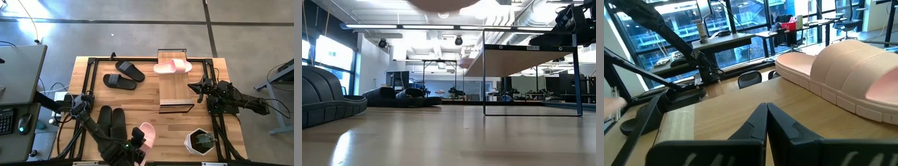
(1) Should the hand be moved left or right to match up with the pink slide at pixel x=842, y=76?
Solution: right
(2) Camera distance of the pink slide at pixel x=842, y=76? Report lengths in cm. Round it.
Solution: approx. 17 cm
